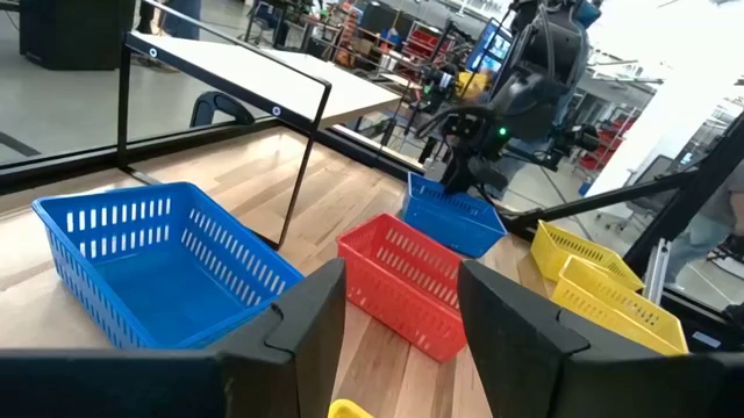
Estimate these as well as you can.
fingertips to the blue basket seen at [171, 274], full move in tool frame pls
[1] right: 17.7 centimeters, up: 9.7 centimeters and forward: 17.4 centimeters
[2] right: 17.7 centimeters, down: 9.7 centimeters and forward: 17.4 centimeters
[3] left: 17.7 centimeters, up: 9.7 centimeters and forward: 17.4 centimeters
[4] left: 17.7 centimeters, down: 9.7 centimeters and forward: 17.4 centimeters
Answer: [4]
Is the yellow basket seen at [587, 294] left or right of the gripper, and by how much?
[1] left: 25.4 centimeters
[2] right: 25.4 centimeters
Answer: [2]
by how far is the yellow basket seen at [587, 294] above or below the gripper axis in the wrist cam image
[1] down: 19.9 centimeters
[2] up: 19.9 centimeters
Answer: [1]
